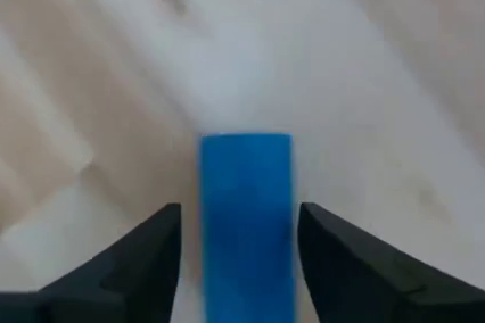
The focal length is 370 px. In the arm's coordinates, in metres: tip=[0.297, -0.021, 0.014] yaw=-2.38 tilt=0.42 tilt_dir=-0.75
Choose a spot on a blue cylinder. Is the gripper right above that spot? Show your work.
Blue cylinder: at (246, 233)
Where the gripper would land: (241, 220)
Error right in the image ≈ 0.001 m
Error up in the image ≈ -0.003 m
Image right, in the arm's axes = (cos(yaw), sin(yaw)) = (cos(-2.38), sin(-2.38)) = (-0.724, -0.690)
Image up, in the arm's axes = (-sin(yaw), cos(yaw)) = (0.690, -0.724)
Move = error right × image right + error up × image up = 0.001 × (-0.724, -0.690) + (-0.003) × (0.690, -0.724) = (-0.003, 0.001) m
New position = tip + move = (0.297, -0.021) + (-0.003, 0.001) = (0.294, -0.020) m
Distance to move = √((-0.003)² + 0.001²) = 0.003 m
Lined up (within 0.02 m)? 0.003 < 0.02, so yes
